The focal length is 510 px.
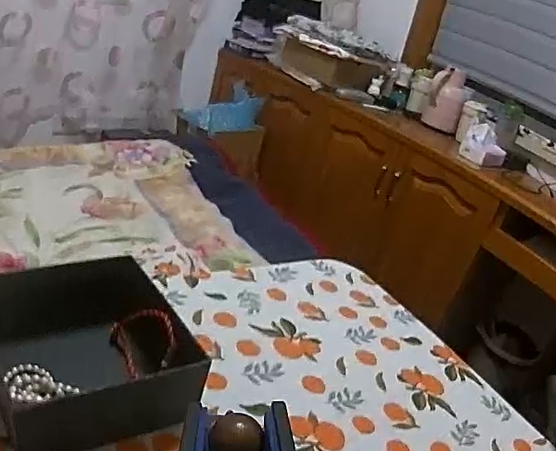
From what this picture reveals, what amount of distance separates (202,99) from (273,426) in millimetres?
2446

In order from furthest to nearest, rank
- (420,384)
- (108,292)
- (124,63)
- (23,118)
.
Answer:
(124,63)
(23,118)
(420,384)
(108,292)

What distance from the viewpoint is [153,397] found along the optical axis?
0.955 feet

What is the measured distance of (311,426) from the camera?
0.356 metres

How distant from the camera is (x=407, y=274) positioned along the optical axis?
5.388 ft

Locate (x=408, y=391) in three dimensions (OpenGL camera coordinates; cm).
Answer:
(11.8, -14.4, -42.5)

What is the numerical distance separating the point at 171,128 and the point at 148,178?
1017 mm

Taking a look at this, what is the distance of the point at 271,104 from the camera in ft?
6.869

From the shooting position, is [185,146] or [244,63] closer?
[185,146]

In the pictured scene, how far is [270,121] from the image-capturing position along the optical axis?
210.6 cm

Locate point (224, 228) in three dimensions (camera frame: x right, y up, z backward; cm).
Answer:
(-12.5, -0.6, -119.8)

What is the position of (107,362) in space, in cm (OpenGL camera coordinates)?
(-12.6, -10.1, -35.5)

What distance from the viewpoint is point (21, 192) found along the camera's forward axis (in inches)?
44.54

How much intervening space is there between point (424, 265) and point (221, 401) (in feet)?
4.372

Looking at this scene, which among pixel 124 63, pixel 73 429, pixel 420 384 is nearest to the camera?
pixel 73 429

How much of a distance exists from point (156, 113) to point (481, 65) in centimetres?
141.5

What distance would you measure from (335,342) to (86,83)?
1932 millimetres

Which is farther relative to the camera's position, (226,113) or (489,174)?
(226,113)

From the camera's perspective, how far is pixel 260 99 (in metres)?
2.120

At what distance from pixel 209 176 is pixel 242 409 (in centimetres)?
114.0

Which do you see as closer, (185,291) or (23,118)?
(185,291)

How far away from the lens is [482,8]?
1835 mm

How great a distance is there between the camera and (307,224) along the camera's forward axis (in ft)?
6.504
